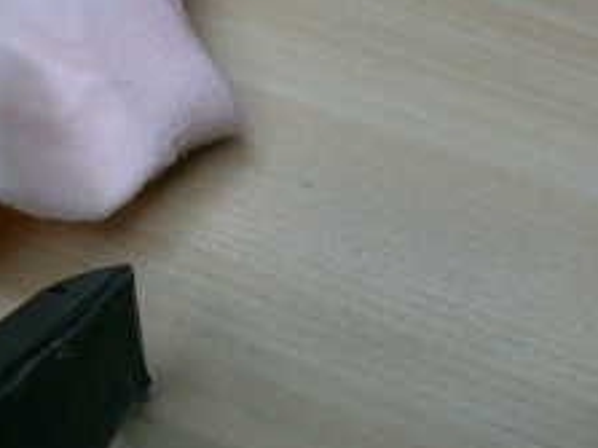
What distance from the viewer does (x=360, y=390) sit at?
0.10 m

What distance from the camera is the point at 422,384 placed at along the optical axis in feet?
0.31

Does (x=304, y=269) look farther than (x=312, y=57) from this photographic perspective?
No

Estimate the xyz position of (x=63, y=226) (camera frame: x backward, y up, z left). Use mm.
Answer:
(-118, -1, 44)

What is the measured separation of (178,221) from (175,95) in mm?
24

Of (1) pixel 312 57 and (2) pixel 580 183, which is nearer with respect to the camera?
(2) pixel 580 183

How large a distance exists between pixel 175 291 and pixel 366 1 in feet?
0.27

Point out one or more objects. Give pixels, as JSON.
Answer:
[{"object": "sock", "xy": [6, 52]}]

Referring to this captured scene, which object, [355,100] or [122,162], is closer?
[122,162]

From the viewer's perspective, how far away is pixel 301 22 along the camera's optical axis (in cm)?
14.0

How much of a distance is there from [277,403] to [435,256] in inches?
1.53

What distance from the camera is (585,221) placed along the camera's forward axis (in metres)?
0.11

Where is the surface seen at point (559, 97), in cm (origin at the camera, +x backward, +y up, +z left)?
(-12.1, 2.7, -5.6)

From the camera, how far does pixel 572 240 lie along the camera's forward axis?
0.343 ft

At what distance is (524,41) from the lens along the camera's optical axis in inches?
5.10

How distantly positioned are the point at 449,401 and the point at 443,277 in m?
0.02

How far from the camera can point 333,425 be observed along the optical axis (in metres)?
0.09

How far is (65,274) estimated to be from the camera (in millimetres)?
113
